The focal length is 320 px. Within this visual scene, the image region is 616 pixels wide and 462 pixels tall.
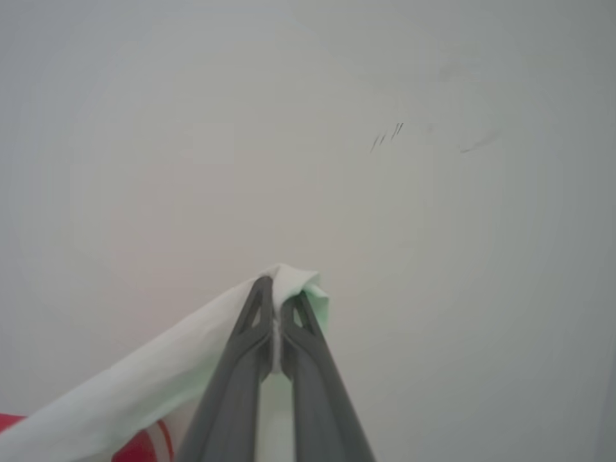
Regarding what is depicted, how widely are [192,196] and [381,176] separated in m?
0.17

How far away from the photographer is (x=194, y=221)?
27.7 centimetres

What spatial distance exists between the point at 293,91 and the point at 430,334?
0.24 m

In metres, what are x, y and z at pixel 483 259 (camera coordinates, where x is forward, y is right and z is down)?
(0.283, 0.147, 0.024)

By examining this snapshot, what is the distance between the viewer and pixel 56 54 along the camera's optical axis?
0.26 metres

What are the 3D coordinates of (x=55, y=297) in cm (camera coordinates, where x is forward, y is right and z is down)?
(27.3, -23.8, 6.3)

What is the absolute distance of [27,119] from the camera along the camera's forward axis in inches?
10.26

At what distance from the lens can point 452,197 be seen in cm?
28.0

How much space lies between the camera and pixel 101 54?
10.31 inches

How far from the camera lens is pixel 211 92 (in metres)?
0.26

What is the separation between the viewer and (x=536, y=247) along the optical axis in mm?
281

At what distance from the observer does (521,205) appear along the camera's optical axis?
0.916 ft

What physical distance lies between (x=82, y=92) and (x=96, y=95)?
13 mm

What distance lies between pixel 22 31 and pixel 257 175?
0.26 metres
